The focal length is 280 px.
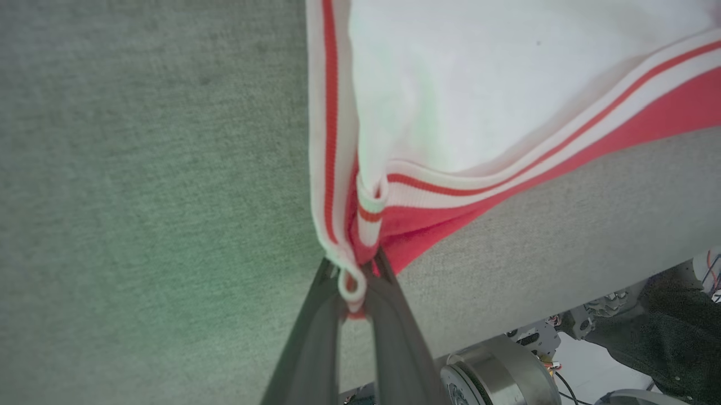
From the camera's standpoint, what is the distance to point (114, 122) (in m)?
0.09

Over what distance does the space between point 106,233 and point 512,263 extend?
185 millimetres

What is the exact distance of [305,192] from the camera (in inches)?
4.20

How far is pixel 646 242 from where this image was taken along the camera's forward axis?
6.49 inches

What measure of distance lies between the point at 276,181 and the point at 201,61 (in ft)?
0.15

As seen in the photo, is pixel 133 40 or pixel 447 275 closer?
pixel 133 40

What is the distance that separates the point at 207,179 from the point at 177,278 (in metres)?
0.05

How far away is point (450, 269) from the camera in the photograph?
14.0 centimetres

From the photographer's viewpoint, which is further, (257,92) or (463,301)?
(463,301)

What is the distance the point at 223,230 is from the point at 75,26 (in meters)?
0.08

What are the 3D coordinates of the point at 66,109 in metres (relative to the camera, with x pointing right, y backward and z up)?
(-0.093, -0.083, 0.027)

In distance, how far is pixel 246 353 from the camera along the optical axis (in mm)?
132

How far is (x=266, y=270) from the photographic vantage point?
11.8cm

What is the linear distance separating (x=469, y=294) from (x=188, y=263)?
0.452 ft

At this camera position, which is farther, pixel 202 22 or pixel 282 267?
pixel 282 267

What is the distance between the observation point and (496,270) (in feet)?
0.48

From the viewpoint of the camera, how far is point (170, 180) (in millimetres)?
96

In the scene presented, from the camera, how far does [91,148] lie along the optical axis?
0.289ft

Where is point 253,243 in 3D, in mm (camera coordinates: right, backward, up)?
(-43, -111, -20)

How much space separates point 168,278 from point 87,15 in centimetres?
9.5

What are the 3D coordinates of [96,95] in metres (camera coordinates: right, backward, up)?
(-0.083, -0.083, 0.031)
